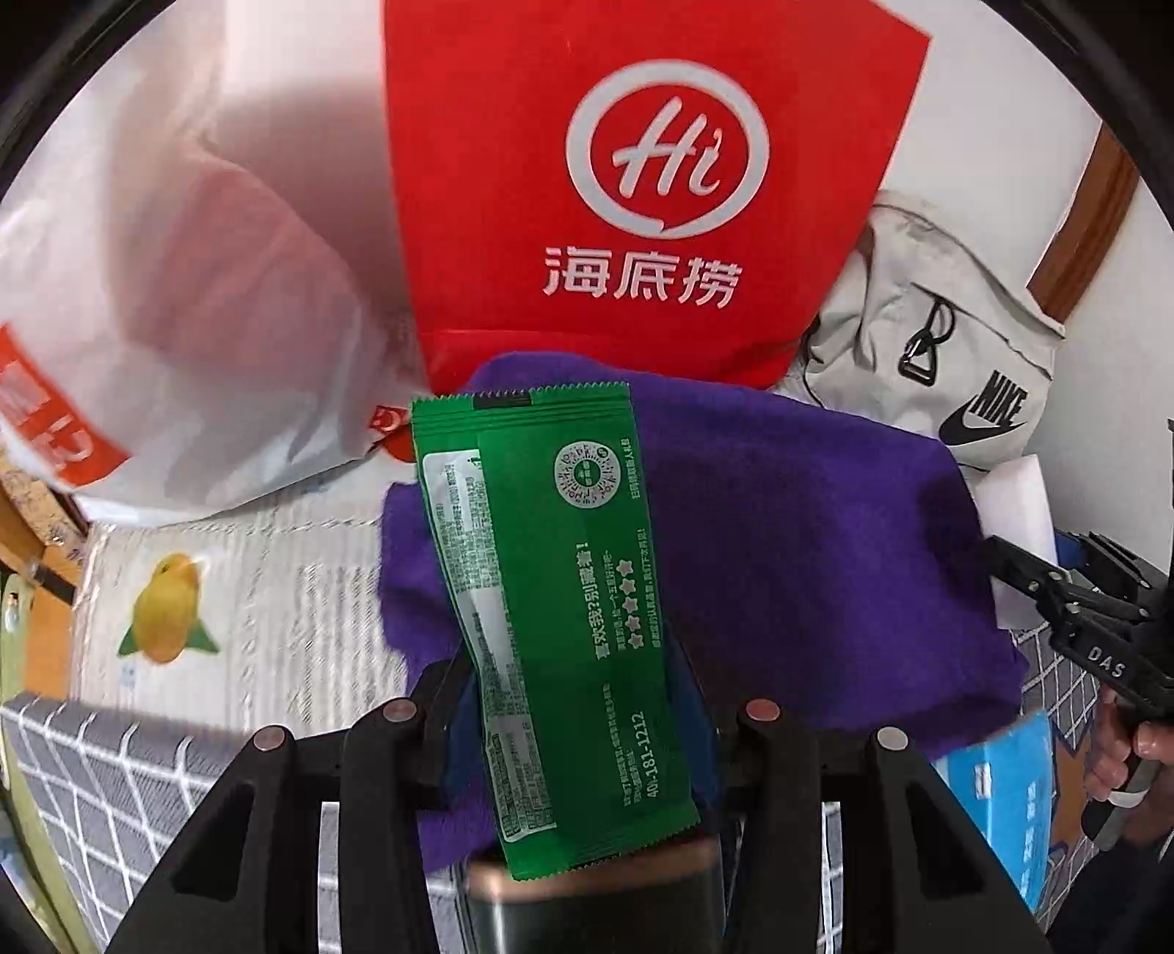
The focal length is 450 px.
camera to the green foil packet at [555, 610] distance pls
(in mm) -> Somewhere near 98mm.
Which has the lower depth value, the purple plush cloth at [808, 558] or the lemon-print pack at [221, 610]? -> That's the lemon-print pack.
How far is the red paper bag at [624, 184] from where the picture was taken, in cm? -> It's roughly 14.9cm from the lens.
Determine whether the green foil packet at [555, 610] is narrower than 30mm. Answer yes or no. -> no
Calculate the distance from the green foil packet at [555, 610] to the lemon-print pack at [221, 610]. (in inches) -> 7.7in or so.
